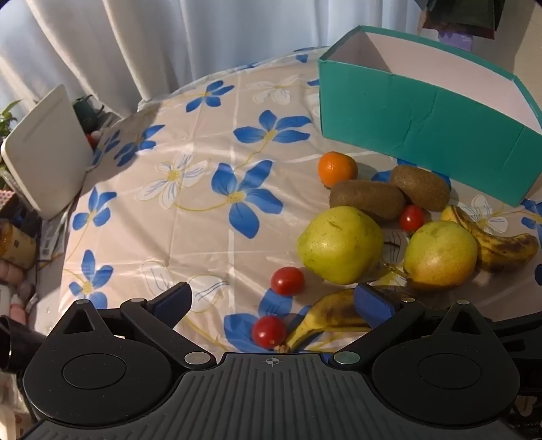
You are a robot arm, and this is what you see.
Comparing how far the surface at [478, 200] and the surface at [451, 214] are from the camera, the farther is the surface at [478, 200].
The distance between the lens and the surface at [475, 252] is 15 cm.
Ranking the surface at [170, 312] and the surface at [321, 24] by depth, the farther comes out as the surface at [321, 24].
Between the surface at [349, 34] and the surface at [282, 73], the object deeper in the scene is the surface at [282, 73].
As the crow flies, the surface at [321, 24] to the surface at [282, 73] is 23 cm.
